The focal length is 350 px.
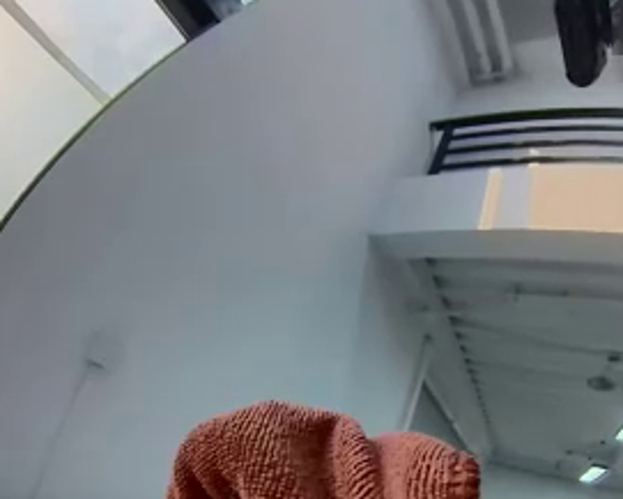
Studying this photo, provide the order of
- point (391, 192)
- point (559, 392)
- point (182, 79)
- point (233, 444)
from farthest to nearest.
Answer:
1. point (559, 392)
2. point (391, 192)
3. point (182, 79)
4. point (233, 444)

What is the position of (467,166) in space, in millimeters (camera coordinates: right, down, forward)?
(947, -560, 2130)

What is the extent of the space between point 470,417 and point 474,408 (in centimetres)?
16.7

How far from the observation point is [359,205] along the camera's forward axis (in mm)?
1785

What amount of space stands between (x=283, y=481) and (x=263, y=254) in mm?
1219

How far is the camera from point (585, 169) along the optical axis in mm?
1382

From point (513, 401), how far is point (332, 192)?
2.948m

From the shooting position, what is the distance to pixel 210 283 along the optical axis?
109.6 cm

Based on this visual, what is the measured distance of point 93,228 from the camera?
33.18 inches

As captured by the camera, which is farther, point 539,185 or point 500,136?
point 500,136

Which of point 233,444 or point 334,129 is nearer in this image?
point 233,444

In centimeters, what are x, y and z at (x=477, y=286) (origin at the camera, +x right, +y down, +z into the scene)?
(106.6, 19.3, 211.7)

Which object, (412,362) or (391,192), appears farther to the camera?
(412,362)

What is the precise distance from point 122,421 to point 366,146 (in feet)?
5.370

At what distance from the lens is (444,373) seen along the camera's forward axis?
2.736 metres

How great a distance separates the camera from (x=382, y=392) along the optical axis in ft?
6.267

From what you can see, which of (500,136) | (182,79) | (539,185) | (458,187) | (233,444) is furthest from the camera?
(500,136)

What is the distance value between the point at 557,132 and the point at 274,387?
88.71 inches

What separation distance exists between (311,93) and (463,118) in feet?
4.619

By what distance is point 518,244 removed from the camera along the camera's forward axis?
4.643 feet

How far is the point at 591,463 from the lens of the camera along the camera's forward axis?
9.849 ft

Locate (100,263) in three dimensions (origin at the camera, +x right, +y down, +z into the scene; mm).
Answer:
(-530, 7, 848)

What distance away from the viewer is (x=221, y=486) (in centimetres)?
7.8
